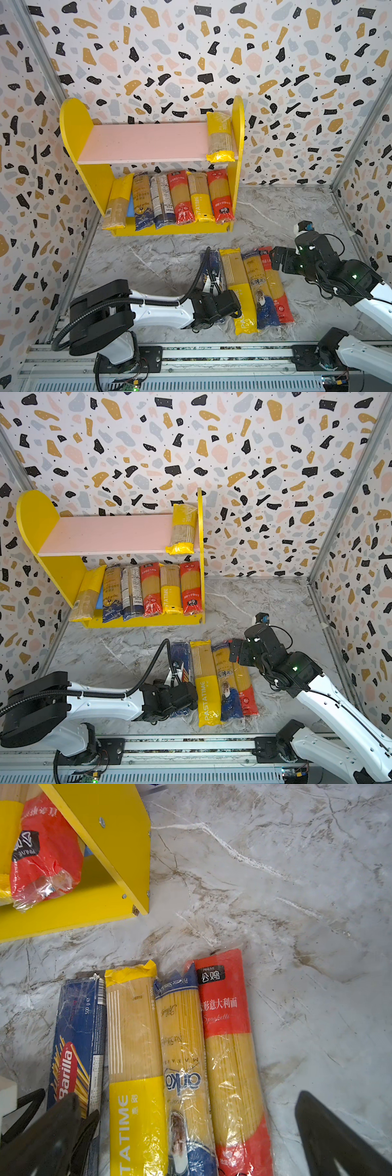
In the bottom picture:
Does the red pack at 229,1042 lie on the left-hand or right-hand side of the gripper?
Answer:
The red pack at 229,1042? right.
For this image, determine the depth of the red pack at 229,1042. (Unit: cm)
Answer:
Its depth is about 26.4 cm.
